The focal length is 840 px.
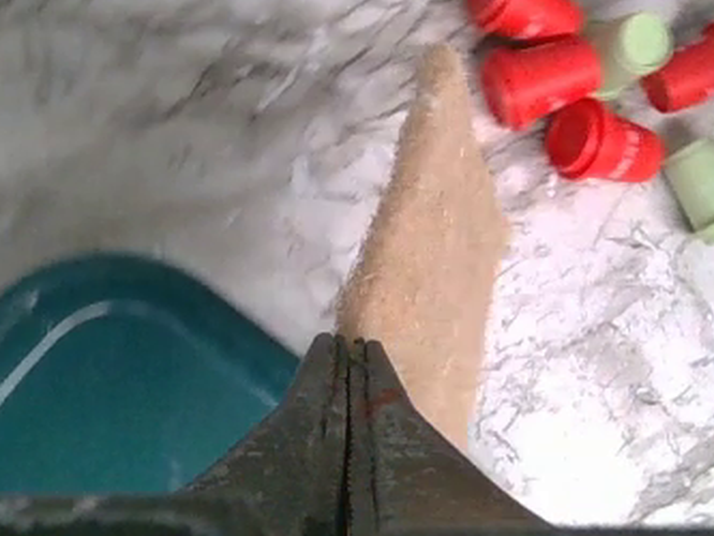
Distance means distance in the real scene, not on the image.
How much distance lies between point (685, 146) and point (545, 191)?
6.5 centimetres

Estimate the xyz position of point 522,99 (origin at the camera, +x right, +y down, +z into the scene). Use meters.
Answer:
(0.067, -0.069, 0.340)

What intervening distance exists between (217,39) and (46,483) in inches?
7.37

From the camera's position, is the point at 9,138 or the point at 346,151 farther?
the point at 346,151

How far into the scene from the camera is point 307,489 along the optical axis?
0.272ft

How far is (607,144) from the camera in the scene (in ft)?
1.130

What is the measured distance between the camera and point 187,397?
13.06 inches

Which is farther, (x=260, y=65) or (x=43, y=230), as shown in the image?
(x=260, y=65)

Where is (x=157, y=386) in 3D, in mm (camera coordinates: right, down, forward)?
(-78, 46, 329)

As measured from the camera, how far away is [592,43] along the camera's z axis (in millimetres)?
352

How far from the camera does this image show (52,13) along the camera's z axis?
0.328 m

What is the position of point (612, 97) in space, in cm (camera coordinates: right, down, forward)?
(11.6, -7.7, 37.8)

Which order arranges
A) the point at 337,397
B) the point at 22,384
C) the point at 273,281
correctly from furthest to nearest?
the point at 273,281, the point at 22,384, the point at 337,397

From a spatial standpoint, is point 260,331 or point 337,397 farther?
point 260,331

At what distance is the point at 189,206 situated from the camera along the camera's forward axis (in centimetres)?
33.7

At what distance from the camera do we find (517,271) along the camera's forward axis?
14.54 inches

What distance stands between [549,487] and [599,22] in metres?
0.204

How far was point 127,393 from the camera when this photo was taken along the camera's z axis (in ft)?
1.072

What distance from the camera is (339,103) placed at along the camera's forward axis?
35.3cm

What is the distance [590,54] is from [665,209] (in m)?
0.090

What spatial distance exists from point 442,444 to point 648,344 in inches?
12.37

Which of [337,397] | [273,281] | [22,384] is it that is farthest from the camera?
[273,281]

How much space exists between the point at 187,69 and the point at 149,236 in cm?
7.0
